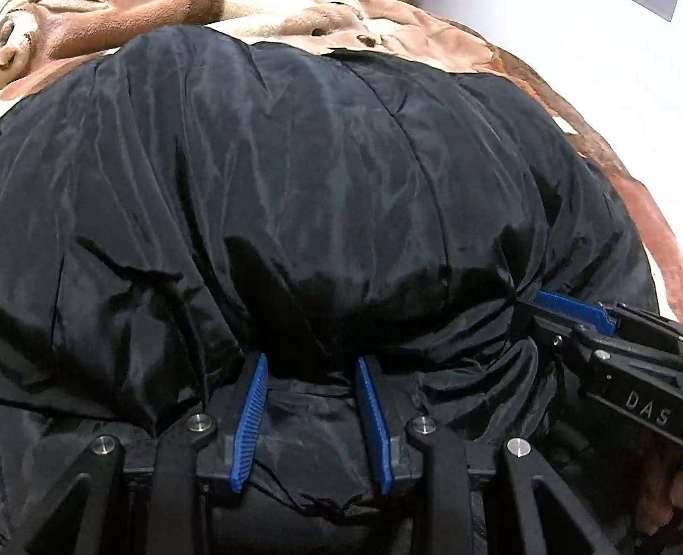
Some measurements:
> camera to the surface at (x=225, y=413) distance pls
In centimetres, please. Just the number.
7.7
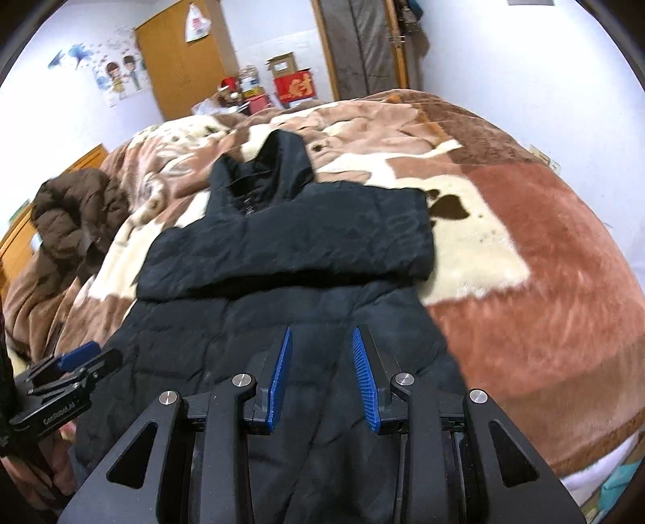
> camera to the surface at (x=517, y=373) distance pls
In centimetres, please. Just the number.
18.1
